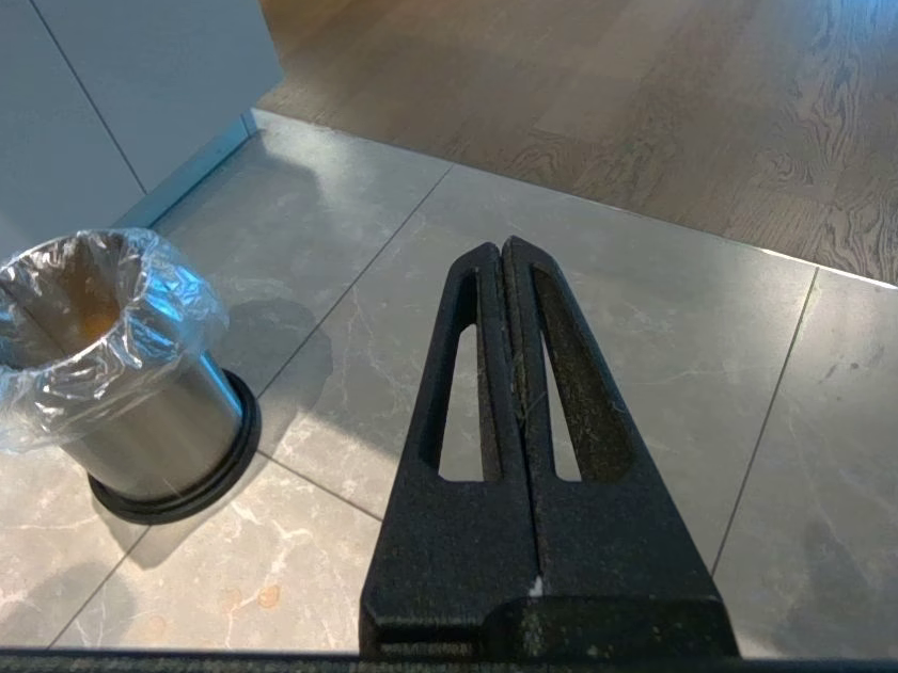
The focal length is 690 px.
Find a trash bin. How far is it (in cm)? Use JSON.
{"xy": [113, 385], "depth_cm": 62.5}
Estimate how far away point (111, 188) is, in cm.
101.1
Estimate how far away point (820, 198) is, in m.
1.016
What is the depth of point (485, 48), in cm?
139.0
